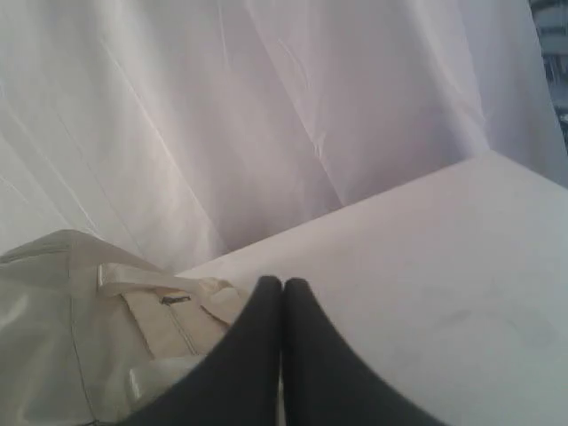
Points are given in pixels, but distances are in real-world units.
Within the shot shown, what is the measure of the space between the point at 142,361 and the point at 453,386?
277 millimetres

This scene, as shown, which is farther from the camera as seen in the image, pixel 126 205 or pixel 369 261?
pixel 126 205

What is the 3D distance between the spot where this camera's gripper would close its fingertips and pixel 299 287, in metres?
0.014

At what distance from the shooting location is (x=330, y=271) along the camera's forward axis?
22.77 inches

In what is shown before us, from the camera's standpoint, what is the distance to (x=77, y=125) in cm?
79.6

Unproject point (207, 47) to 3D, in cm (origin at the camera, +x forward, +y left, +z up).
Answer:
(74.5, 12.9, 24.9)

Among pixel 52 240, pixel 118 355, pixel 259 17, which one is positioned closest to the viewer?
pixel 118 355

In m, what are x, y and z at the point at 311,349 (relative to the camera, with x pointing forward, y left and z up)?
(0.081, -0.005, -0.029)

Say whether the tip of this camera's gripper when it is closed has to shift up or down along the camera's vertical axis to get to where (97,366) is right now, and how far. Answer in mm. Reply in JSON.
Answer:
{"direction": "down", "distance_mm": 123}

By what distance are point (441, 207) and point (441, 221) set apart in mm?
41

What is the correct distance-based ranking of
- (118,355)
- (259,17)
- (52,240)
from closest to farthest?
(118,355)
(52,240)
(259,17)

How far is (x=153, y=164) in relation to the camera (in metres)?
0.814

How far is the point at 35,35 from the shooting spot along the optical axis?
748 mm

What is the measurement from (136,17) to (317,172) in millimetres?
406

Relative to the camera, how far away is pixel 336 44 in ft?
2.416

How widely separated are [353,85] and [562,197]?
1.213 ft

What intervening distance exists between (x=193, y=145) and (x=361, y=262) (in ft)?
1.289

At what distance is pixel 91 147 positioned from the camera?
0.809 m

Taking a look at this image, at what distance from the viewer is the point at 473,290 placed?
0.432m

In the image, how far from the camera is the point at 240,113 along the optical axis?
2.539 feet

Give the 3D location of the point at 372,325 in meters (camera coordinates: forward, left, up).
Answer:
(0.448, -0.091, -0.134)

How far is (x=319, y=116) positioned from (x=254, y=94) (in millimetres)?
120

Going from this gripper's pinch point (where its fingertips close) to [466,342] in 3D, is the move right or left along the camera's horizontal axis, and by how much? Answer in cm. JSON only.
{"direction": "right", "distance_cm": 15.8}

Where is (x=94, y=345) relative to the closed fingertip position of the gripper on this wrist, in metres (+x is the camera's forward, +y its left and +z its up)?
(0.309, 0.183, -0.115)

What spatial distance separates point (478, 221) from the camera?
54.1cm

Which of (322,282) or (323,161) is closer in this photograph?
(322,282)

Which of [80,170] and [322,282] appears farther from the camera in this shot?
[80,170]
